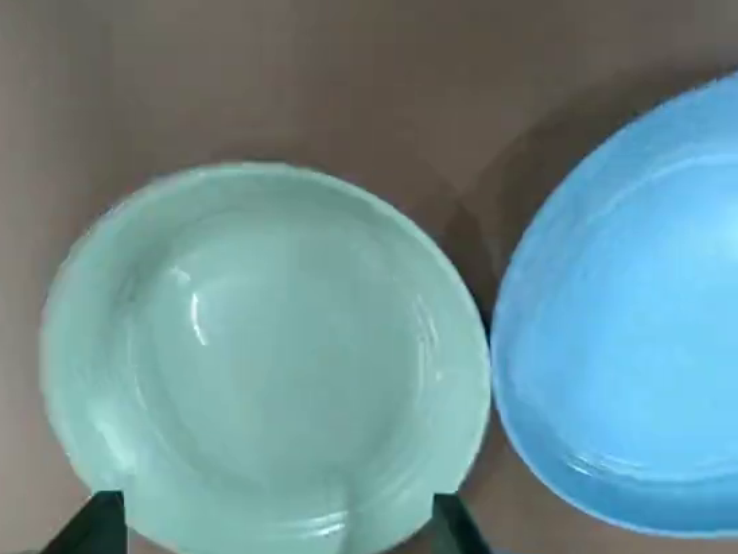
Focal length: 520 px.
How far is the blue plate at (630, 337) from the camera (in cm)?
23.7
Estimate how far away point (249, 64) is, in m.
0.223
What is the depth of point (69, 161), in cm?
24.1
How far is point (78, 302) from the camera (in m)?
0.231
